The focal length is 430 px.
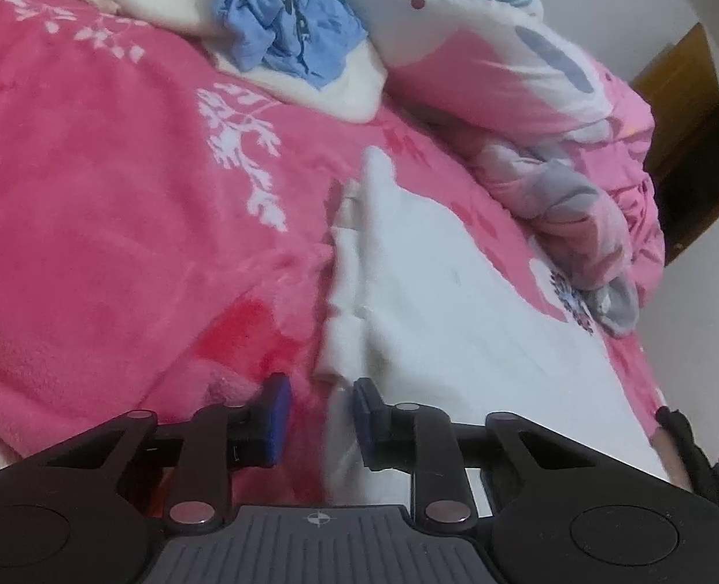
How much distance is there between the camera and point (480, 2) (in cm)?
49.5

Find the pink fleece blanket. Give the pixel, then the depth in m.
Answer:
(59, 206), 0.123 m

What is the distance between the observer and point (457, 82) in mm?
579

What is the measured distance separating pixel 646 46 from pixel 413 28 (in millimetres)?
2346

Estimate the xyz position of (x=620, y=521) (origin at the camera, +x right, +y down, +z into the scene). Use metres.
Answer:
(0.043, 0.037, 0.053)

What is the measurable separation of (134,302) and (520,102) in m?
0.641

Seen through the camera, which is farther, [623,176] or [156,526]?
[623,176]

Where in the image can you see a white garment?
(441, 310)

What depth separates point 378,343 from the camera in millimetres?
177

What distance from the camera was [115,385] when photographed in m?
0.108

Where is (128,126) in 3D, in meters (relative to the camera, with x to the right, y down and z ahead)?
(-0.110, -0.080, 0.174)

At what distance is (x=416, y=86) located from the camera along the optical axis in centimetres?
60.7

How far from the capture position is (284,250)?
0.660 ft

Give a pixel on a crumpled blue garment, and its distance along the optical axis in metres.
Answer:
[279, 21], 0.318 metres

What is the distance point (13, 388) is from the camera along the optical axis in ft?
0.285

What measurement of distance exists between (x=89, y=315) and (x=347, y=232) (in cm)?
14.4

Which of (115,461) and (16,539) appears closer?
(16,539)

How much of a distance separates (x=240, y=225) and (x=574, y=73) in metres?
0.687

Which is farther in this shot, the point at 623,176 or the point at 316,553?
the point at 623,176

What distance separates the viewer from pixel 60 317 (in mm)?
106
